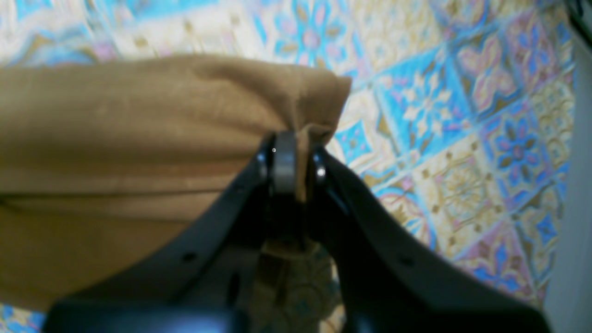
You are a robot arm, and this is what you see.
> what depth is the point at 391,200 at
1. 0.210 m
2. 1.679 m
3. 0.840 m
4. 0.420 m
1
> Is the point at 291,23 in excess of 0.11 m from the lens?
1. Yes
2. No
1
> Determine whether the point at 405,101 is located at a distance greater than 0.4 m from the camera.
1. Yes
2. No
2
